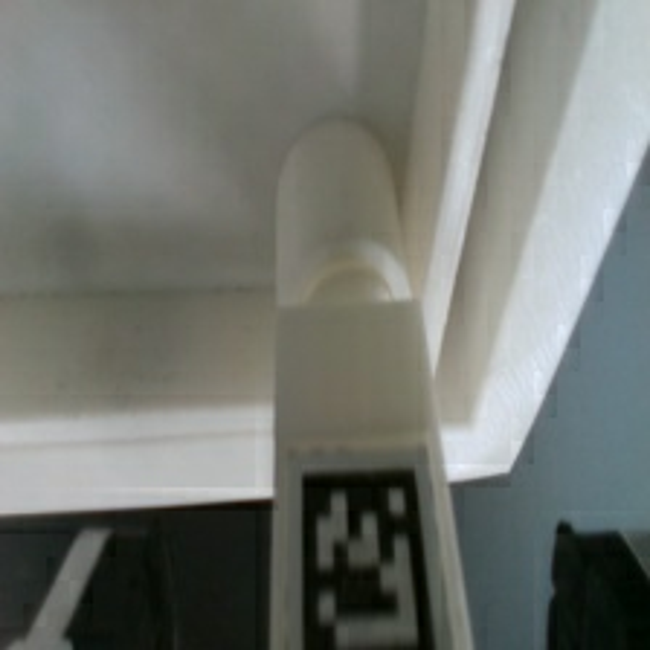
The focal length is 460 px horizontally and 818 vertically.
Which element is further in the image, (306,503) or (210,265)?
(210,265)

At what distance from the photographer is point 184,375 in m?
0.131

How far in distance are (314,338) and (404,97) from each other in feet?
0.152

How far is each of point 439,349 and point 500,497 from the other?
4.50 inches

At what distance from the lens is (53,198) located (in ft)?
0.403

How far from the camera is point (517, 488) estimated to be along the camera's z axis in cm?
21.7

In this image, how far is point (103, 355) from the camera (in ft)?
0.431

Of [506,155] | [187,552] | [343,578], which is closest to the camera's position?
[343,578]

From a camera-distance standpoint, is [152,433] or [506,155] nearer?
[506,155]

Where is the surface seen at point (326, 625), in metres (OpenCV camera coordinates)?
(-0.001, 0.028, 0.075)

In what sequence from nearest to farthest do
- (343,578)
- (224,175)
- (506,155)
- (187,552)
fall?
(343,578)
(506,155)
(224,175)
(187,552)

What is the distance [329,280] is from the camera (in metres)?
0.105

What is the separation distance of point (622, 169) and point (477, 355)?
42 millimetres

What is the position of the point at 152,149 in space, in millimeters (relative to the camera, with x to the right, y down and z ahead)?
(-46, -25, 118)

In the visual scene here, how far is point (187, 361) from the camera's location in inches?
5.22

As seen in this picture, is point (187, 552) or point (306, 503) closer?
point (306, 503)

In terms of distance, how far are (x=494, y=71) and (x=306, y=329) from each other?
0.047m

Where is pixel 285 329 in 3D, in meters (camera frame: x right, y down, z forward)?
(-0.009, 0.001, 0.096)

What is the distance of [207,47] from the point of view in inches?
4.22

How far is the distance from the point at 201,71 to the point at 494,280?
0.252 feet

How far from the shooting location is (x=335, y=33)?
0.355ft

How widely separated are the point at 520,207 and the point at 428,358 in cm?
3.0

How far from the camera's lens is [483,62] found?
88 millimetres
